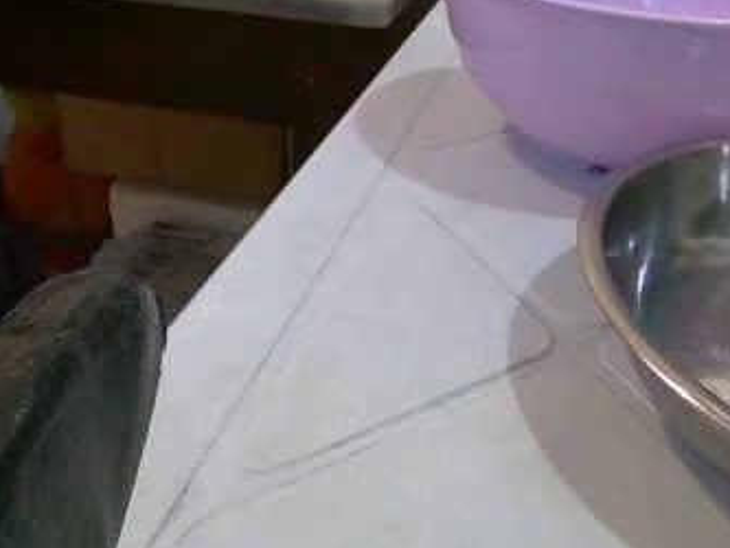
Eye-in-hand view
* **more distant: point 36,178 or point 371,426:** point 36,178
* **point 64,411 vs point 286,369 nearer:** point 64,411
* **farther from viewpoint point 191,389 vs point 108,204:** point 108,204
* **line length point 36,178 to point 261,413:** 110.8 cm
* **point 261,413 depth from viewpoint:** 19.3 cm
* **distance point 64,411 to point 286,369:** 13.6 cm
